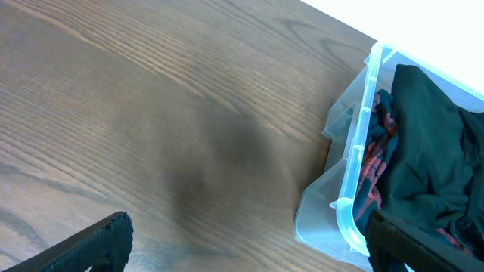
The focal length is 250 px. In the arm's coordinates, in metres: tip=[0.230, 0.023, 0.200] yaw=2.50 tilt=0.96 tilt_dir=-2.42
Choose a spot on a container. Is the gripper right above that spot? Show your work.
Container: pixel (327, 230)
Spot straight below the gripper: (189, 247)
Offset right in the picture ≈ 0.131 m
Offset up in the picture ≈ 0.015 m
Picture right, in the arm's axes = (cos(yaw), sin(yaw)) = (cos(2.50), sin(2.50)) = (-0.801, 0.598)
Picture up, in the arm's axes = (-sin(yaw), cos(yaw)) = (-0.598, -0.801)
Move = offset right × picture right + offset up × picture up = 0.131 × (-0.801, 0.598) + 0.015 × (-0.598, -0.801) = (-0.114, 0.066) m
New position = tip + move = (0.230, 0.023) + (-0.114, 0.066) = (0.116, 0.089) m
Length of the move = √((-0.114)² + 0.066²) = 0.132 m
Lined up (within 0.02 m)? 0.132 ≥ 0.02, so no
